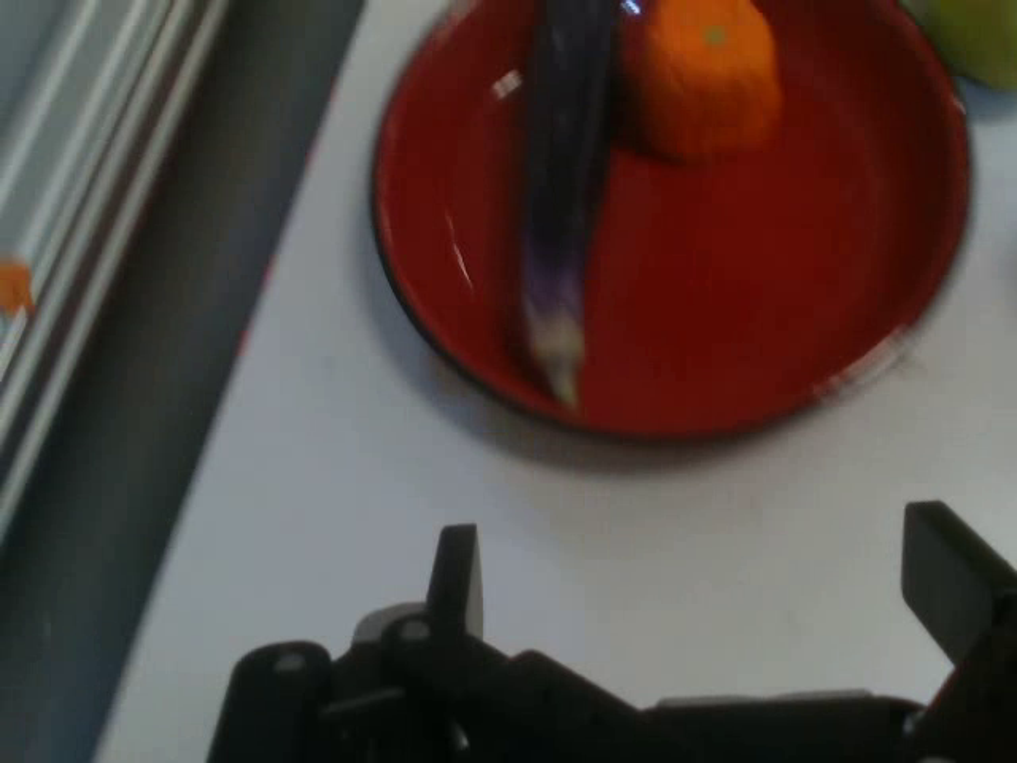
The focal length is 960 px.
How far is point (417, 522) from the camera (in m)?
0.39
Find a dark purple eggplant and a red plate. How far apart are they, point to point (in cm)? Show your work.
Dark purple eggplant: pixel (566, 91), depth ≈ 40.3 cm
Red plate: pixel (757, 278), depth ≈ 39.9 cm
Gap across the image ≈ 11.1 cm
Depth gap = 40.3 − 39.9 = 0.4 cm
Total distance = √(gap across the image² + depth gap²) = √(11.1² + 0.4²) = 11.1 cm
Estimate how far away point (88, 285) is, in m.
0.49
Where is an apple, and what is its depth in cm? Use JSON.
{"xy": [973, 32], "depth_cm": 38.7}
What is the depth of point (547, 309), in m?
0.37
